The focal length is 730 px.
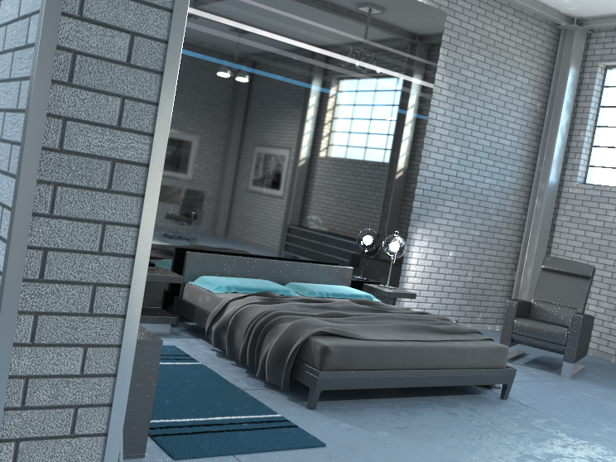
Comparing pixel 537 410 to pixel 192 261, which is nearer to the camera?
pixel 537 410

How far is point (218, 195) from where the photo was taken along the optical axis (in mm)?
6686

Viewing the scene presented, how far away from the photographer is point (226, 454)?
12.1ft

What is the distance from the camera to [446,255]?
858 cm

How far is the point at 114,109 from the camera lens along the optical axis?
1.68m

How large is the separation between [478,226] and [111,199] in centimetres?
755

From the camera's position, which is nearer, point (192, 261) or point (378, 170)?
point (192, 261)

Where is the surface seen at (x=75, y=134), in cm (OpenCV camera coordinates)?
(-51, -21, 164)

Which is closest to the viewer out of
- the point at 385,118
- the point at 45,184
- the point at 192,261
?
the point at 45,184

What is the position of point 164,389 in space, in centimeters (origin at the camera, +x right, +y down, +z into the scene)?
(-88, 98, 457)

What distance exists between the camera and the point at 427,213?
27.3 ft

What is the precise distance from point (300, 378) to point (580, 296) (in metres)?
3.97

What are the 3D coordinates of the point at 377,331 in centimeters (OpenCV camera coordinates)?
(51, 73, 532)

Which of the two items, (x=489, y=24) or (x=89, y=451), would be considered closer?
(x=89, y=451)

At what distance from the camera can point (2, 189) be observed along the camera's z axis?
5.66ft

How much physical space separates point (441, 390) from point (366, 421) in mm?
1294

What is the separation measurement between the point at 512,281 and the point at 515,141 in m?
1.79

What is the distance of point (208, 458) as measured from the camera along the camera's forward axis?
11.9ft

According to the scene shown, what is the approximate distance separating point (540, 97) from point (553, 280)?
263 centimetres

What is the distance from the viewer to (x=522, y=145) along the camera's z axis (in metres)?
9.04

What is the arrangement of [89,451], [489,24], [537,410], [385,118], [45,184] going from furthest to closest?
[489,24] > [385,118] > [537,410] > [89,451] > [45,184]

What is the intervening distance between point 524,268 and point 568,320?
1.80 metres

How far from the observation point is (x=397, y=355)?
5027 mm
